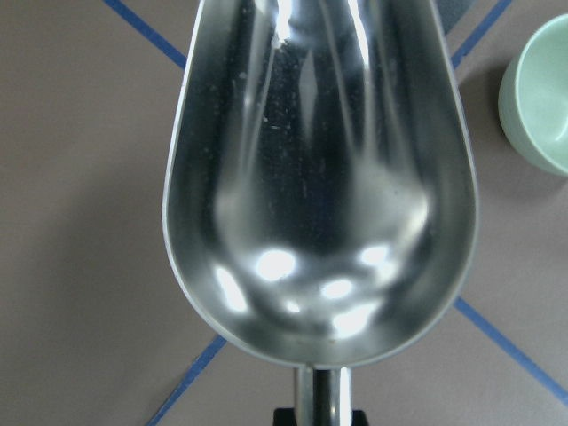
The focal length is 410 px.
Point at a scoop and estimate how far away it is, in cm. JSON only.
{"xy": [320, 210], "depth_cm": 13.8}
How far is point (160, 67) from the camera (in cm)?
33.9
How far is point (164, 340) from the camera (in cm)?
32.7
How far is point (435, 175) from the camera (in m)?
0.14
